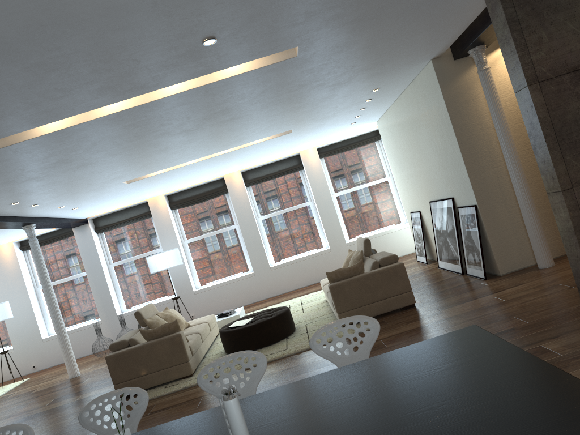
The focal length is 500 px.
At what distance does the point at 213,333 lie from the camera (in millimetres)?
8268

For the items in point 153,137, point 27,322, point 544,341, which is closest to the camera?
point 544,341

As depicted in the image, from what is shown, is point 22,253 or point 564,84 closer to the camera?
point 564,84

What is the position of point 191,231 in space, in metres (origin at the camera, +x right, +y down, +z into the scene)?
(-2.33, 0.33, 11.93)

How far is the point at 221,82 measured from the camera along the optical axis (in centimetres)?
491

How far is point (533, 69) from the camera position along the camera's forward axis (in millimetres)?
4577

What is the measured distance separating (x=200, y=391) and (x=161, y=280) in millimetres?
6626

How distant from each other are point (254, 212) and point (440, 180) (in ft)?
17.2

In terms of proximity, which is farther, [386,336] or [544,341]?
[386,336]

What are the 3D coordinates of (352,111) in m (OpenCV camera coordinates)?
(1.07, -1.81, 8.55)

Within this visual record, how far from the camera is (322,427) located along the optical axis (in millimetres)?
1837

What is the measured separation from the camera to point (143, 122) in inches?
212

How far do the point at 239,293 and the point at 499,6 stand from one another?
8.43m

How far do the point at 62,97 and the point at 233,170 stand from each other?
7057 millimetres

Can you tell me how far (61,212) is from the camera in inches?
374

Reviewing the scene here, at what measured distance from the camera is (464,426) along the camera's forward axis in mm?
1521

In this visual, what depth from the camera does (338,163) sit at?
472 inches

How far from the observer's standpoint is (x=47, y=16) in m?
2.82

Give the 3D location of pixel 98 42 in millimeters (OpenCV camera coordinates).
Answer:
(-1260, -1152, 3302)

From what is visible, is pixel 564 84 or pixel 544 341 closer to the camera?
pixel 544 341

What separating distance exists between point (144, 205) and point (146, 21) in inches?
355

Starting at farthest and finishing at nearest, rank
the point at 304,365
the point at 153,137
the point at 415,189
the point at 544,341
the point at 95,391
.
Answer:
the point at 415,189 → the point at 95,391 → the point at 153,137 → the point at 304,365 → the point at 544,341

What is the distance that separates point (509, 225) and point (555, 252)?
0.70m
